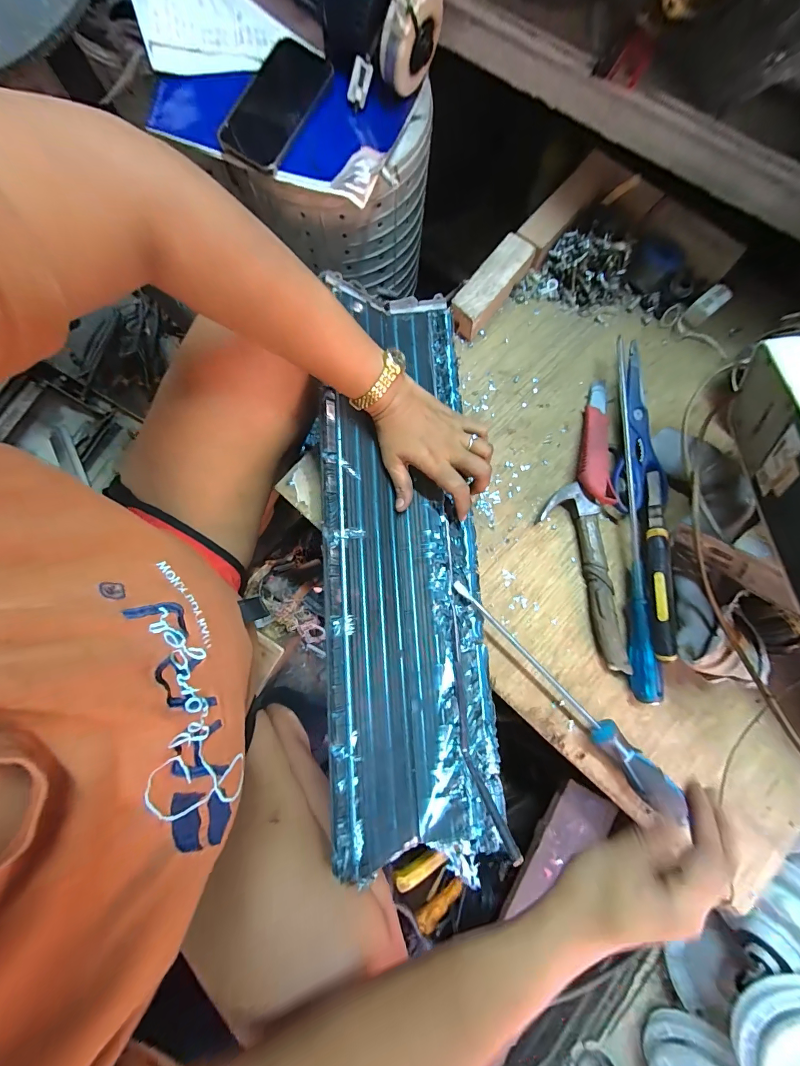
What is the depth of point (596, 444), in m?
0.428
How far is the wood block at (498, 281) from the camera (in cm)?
47.0
